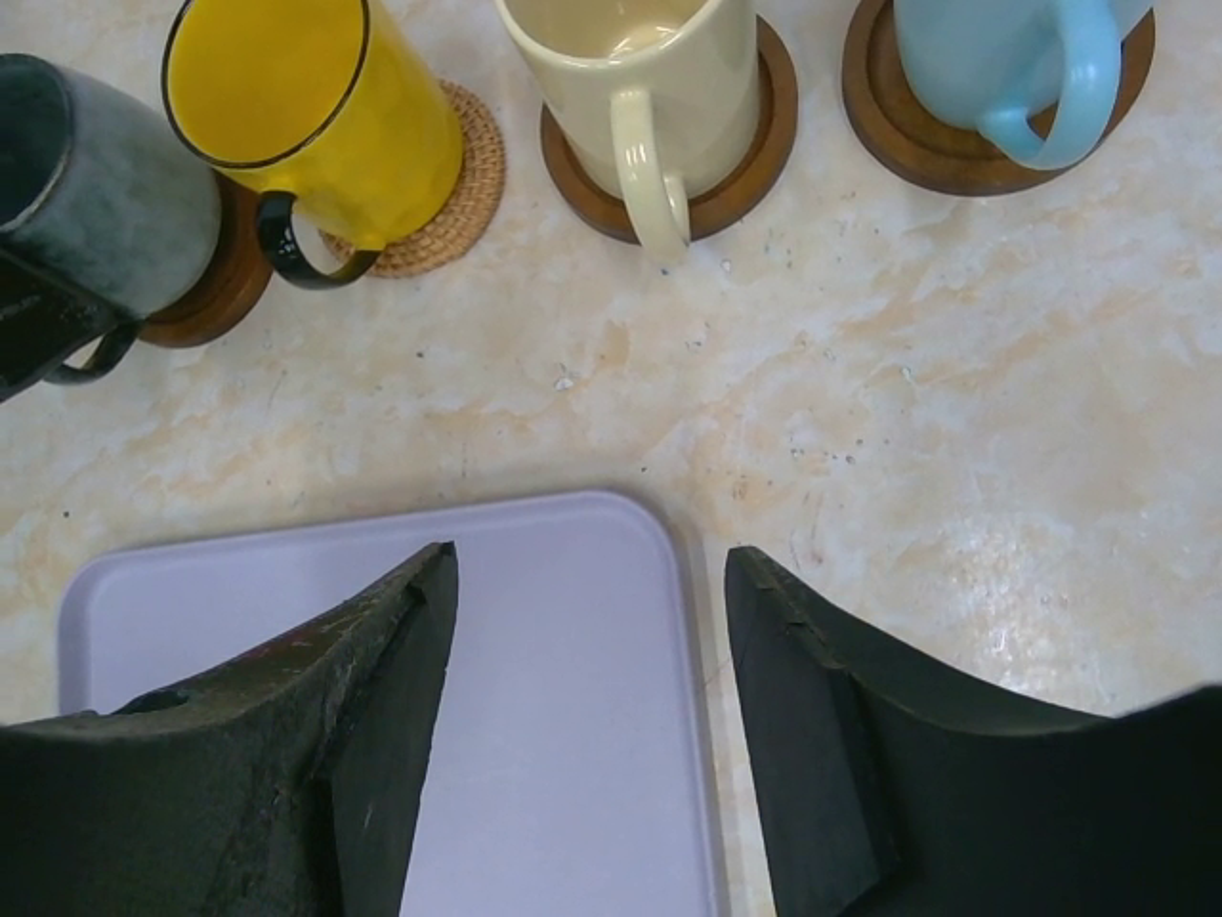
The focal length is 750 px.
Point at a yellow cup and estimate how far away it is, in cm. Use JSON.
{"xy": [302, 100], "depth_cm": 31.3}
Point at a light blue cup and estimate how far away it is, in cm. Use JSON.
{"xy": [986, 62], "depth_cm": 23.3}
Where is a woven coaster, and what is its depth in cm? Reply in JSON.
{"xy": [440, 243], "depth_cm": 33.8}
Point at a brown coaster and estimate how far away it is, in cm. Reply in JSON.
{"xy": [930, 153], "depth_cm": 28.6}
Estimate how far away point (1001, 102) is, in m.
0.251
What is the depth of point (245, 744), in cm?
6.2
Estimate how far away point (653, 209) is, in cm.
24.1
